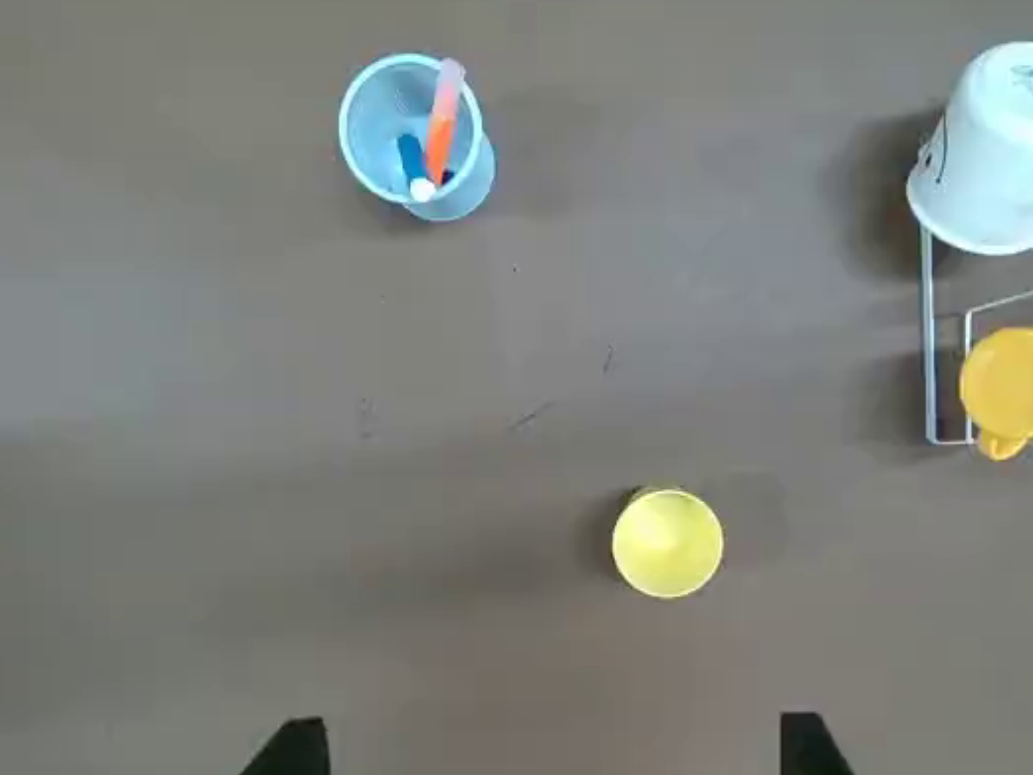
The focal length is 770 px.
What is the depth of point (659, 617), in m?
0.626
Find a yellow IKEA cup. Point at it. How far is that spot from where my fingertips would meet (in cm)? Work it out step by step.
Where the fingertips would meet: pixel (561, 718), depth ≈ 15.6 cm
Yellow IKEA cup: pixel (669, 536), depth ≈ 54.0 cm
Ahead = object depth - fingertip depth = 54.0 - 15.6 = 38.4 cm
Right of the fingertips ≈ 5.5 cm
Down from the fingertips ≈ 0.6 cm
Total distance = sqrt(ahead^2 + right^2 + down^2) = sqrt(38.4^2 + 5.5^2 + 0.6^2) = 38.8 cm
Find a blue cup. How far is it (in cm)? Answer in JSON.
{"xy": [387, 104], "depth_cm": 50.9}
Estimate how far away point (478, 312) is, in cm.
59.0
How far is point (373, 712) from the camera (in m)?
0.643
